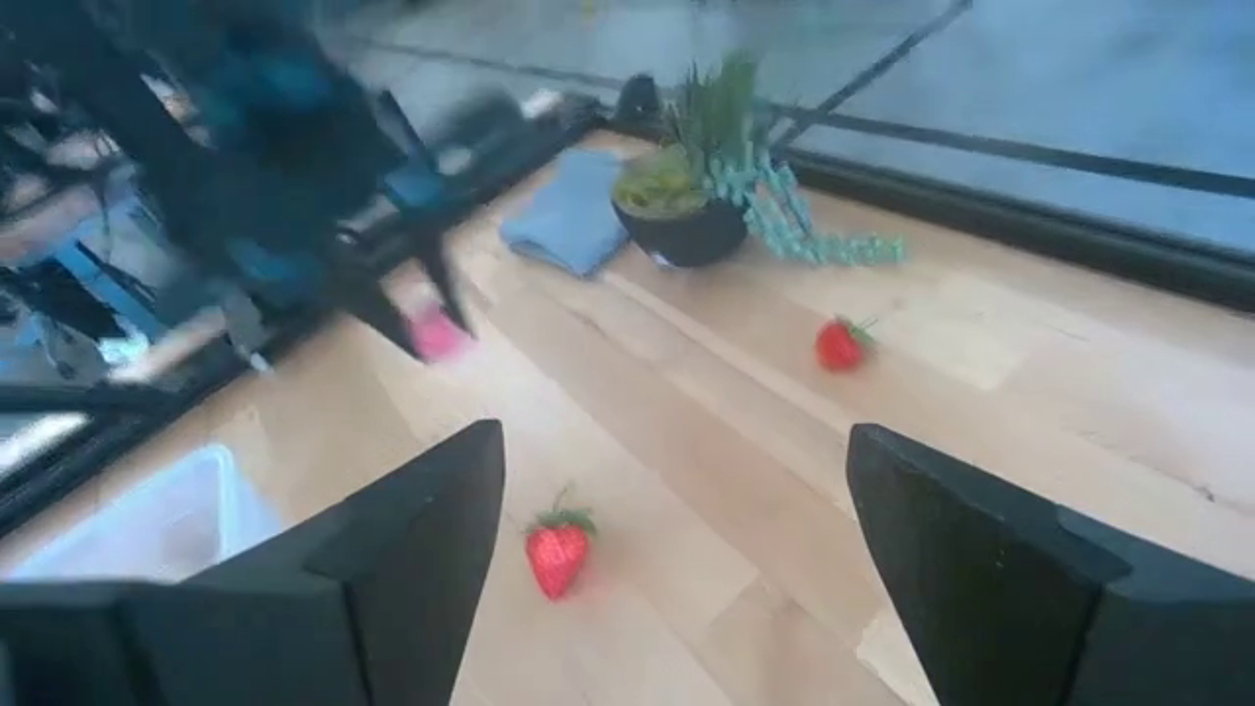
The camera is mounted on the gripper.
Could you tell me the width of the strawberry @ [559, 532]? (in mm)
32 mm.

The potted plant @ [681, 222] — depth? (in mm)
424 mm.

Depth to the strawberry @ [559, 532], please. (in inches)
12.5 in.

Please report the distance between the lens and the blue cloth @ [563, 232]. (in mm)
535 mm.

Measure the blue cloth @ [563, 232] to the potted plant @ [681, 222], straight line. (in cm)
14.4 cm.

